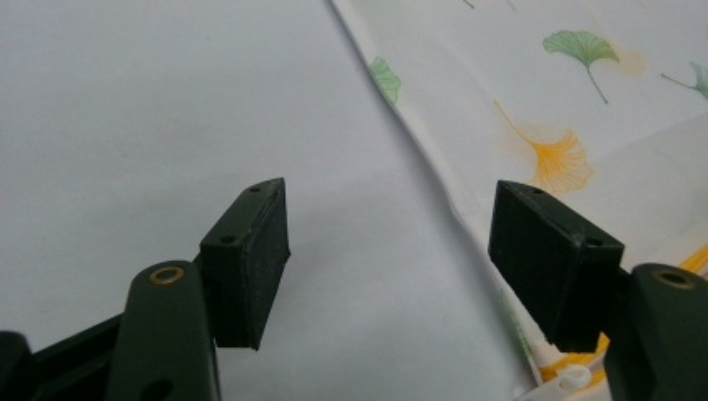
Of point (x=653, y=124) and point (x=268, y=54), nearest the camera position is point (x=268, y=54).
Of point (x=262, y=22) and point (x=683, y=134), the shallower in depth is point (x=262, y=22).
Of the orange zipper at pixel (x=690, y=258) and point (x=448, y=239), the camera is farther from the orange zipper at pixel (x=690, y=258).
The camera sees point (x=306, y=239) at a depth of 14.4 cm.
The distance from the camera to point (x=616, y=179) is 19.9 cm.
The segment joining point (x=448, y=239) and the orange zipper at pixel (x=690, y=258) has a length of 13.7 cm.
